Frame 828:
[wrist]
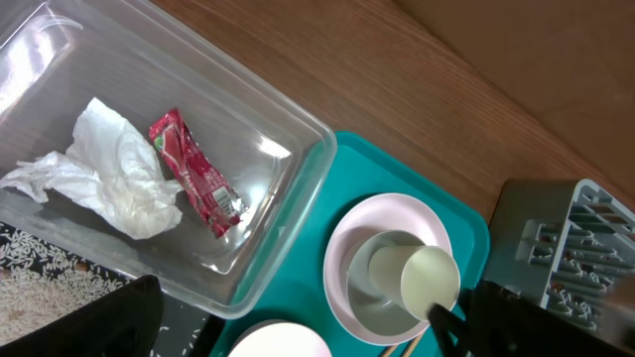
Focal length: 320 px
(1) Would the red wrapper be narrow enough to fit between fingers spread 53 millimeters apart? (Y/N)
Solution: Y
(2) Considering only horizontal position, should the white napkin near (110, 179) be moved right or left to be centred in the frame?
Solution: right
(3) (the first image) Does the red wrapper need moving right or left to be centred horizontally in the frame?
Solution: right
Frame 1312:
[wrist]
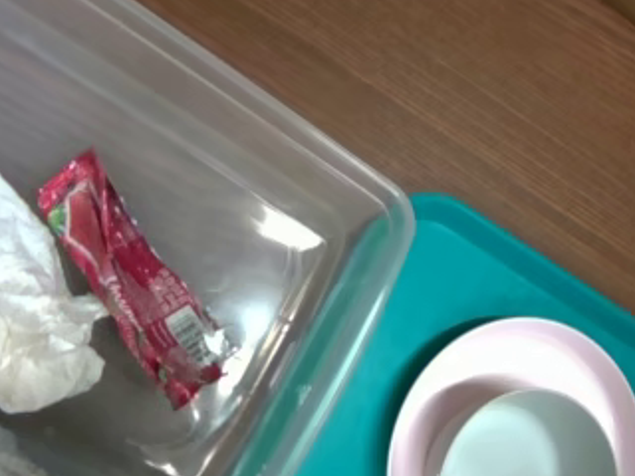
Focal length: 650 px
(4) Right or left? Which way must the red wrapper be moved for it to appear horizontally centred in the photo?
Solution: right
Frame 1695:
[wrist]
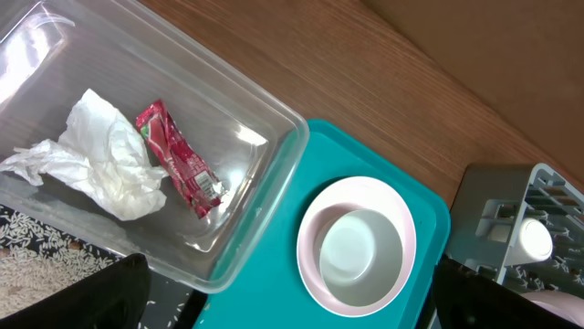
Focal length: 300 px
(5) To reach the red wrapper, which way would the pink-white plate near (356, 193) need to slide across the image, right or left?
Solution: left
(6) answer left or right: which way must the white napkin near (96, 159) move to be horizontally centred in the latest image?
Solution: right
